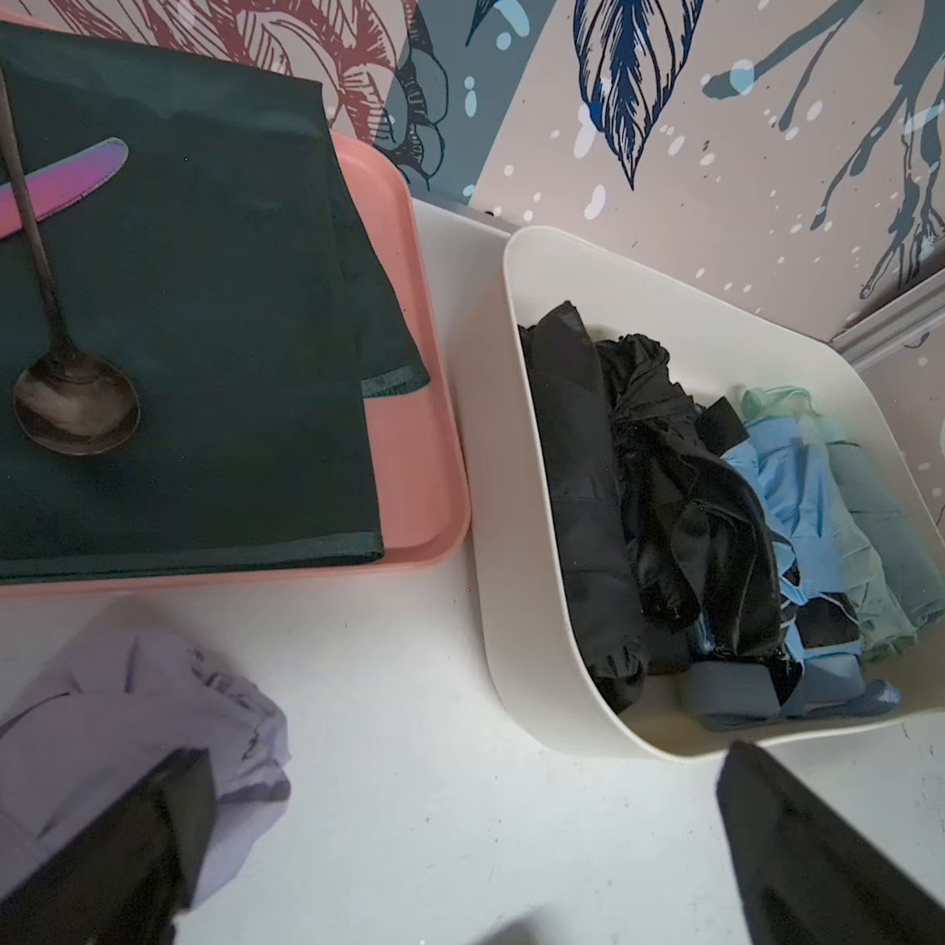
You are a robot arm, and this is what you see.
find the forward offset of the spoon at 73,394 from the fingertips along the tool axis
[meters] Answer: 0.125 meters more.
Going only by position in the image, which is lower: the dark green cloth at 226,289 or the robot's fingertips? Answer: In the image, the robot's fingertips appear lower than the dark green cloth at 226,289.
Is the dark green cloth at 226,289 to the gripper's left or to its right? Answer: left
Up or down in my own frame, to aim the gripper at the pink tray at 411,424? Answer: To aim directly at the pink tray at 411,424, the end effector must shift, in its own frame, down.
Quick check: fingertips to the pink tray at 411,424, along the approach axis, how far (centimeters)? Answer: Estimated 20.2 centimeters.
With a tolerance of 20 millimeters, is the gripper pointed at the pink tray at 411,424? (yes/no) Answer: No
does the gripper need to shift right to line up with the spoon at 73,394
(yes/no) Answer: No
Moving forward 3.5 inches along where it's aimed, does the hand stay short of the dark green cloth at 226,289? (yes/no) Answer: Yes
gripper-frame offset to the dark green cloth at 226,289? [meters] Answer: Move 0.116 meters to the left, 0.043 meters up and 0.203 meters forward.
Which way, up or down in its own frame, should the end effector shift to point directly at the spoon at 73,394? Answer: In gripper coordinates, the vertical direction toward the spoon at 73,394 is up.
